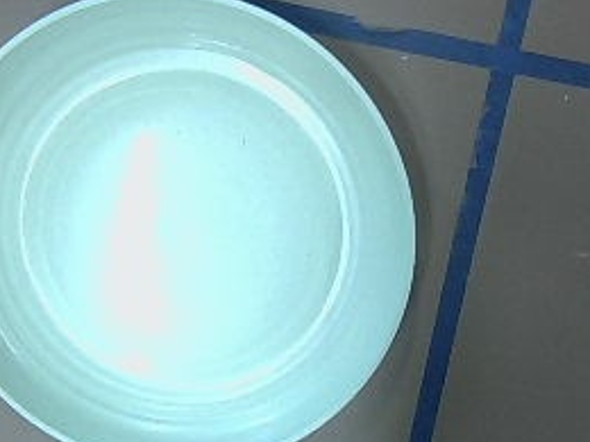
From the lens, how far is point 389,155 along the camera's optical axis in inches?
16.73

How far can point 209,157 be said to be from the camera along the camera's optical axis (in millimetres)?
445

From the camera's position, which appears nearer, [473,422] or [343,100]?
[343,100]

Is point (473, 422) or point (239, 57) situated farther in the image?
point (473, 422)

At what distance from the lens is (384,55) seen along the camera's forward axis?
0.440 meters

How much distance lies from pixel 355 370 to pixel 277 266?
0.055 meters

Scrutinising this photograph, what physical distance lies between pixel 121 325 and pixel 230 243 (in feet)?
0.193

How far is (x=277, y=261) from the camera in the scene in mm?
449

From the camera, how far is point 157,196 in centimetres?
44.9

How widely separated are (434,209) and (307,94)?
7.2 centimetres

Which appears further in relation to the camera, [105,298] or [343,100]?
[105,298]

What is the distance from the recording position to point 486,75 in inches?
17.23

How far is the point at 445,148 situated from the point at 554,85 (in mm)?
51

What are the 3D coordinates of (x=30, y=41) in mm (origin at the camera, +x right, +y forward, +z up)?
(-102, 426, 69)

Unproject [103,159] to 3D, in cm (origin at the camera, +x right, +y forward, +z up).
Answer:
(-7.8, 44.7, 2.5)

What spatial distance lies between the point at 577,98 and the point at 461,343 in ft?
0.376

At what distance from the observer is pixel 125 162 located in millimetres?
447

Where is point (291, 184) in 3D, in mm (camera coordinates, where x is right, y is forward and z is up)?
(-1, 444, 15)

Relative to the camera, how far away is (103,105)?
0.442m

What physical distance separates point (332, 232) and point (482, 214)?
6.4 cm

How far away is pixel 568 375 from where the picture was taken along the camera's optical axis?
1.492ft
